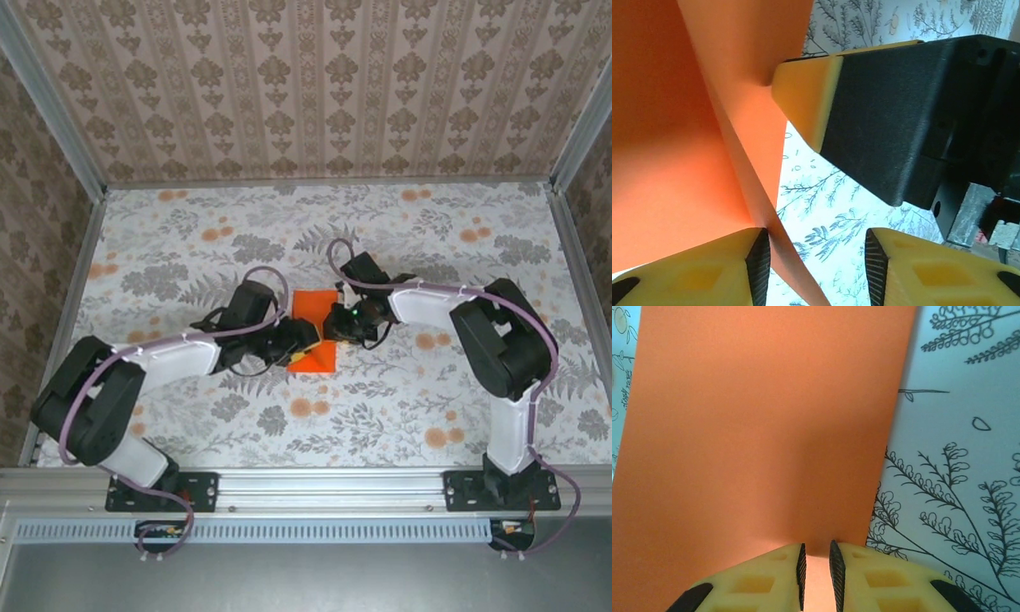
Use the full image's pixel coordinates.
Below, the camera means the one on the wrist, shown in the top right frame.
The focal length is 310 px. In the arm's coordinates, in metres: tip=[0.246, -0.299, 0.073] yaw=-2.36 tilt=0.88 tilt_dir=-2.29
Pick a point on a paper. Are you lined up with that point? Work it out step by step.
Paper: at (650, 96)
Going straight down, the gripper lands at: (706, 177)
Error right in the picture ≈ -0.016 m
Error up in the picture ≈ 0.040 m
Picture right, in the arm's axes = (cos(yaw), sin(yaw)) = (cos(-2.36), sin(-2.36)) = (-0.710, -0.704)
Picture up, in the arm's axes = (-sin(yaw), cos(yaw)) = (0.704, -0.710)
Move = error right · picture right + error up · picture up = -0.016 · (-0.710, -0.704) + 0.040 · (0.704, -0.710) = (0.040, -0.017) m
Goal = tip + move = (0.246, -0.299) + (0.040, -0.017) = (0.286, -0.316) m
Length of the move = √(0.040² + (-0.017)²) = 0.043 m
Lined up (within 0.02 m)? 0.043 ≥ 0.02, so no
